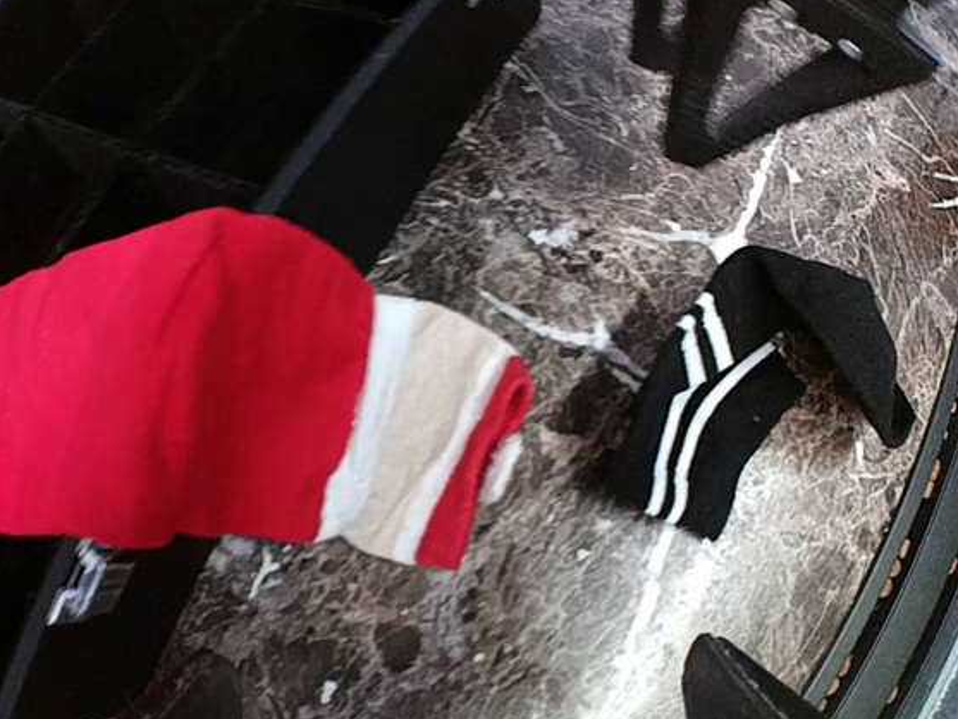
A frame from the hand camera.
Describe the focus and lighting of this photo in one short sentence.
The photo is slightly soft and grainy, with bright glare reflecting off the shiny surface.
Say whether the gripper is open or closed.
It looks open
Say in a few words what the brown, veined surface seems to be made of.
Polished marble or a marble-look material
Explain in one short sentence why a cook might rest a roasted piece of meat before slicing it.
Resting helps the meat hold on to its juices when it is cut.
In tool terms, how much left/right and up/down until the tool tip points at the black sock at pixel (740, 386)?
9.8 cm to the right and 0.5 cm up to line up with the black sock at pixel (740, 386).
